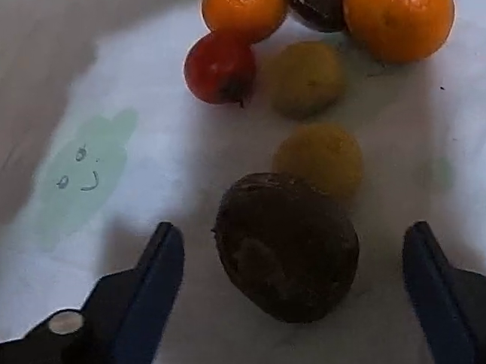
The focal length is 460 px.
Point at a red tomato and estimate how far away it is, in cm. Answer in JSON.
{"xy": [221, 69], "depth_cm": 16.8}
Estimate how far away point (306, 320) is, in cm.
11.2
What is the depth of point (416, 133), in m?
0.149
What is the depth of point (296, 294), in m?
0.107
